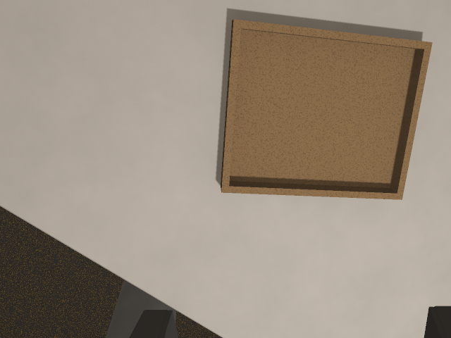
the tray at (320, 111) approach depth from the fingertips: 0.283 metres
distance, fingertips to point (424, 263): 0.376 metres
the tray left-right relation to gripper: right
